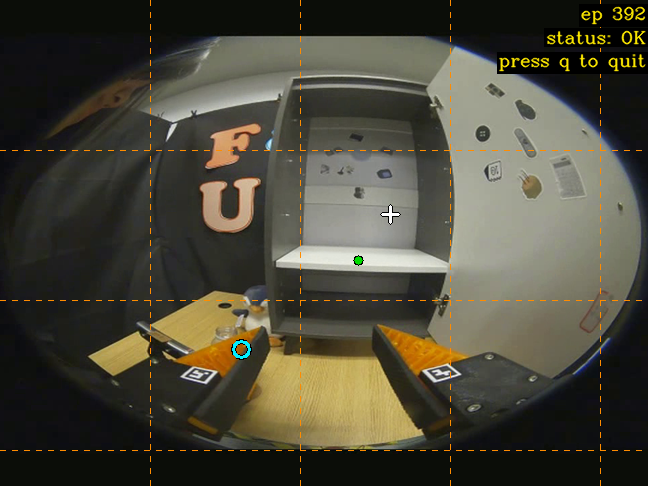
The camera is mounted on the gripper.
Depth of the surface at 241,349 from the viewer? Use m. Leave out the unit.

0.103

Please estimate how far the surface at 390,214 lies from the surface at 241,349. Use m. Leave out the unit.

0.655

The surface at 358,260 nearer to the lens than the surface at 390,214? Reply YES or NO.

YES

